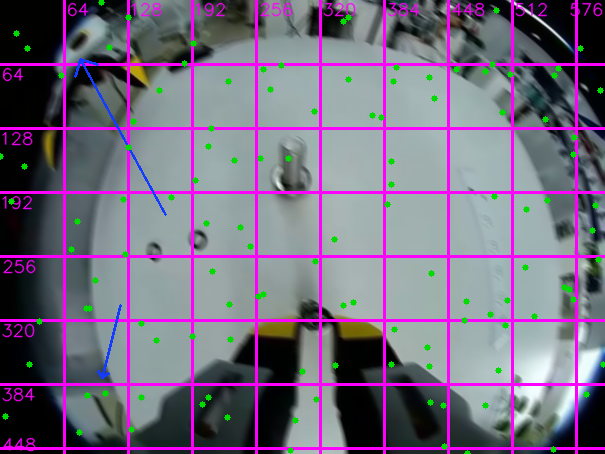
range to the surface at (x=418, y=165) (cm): 22.7
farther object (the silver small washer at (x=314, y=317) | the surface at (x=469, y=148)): surface at (x=469, y=148)
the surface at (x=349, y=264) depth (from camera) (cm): 18.3
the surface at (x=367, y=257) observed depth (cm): 18.7
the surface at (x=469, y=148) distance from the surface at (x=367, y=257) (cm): 30.7
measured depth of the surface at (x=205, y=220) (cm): 18.1
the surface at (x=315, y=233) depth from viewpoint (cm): 18.8
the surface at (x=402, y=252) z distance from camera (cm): 19.1
